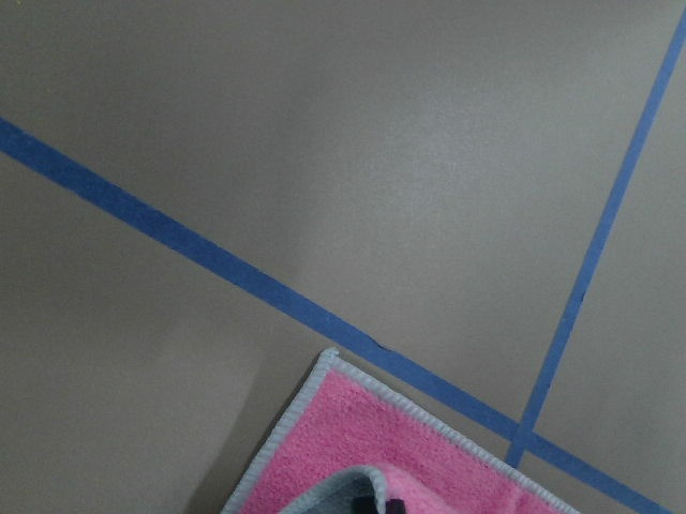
How far is the spot at pixel (360, 39) away from the spot at pixel (491, 323)?
A) 3.6 inches B) 5.9 inches C) 2.1 inches D) 1.3 inches

B) 5.9 inches

Estimate the distance between the camera and the spot at pixel (360, 39).
A) 8.9 inches B) 17.9 inches

A) 8.9 inches

What's the distance to the spot at pixel (379, 369) from the camera position?
A) 4.9 inches B) 30.0 inches C) 16.4 inches D) 8.9 inches

D) 8.9 inches

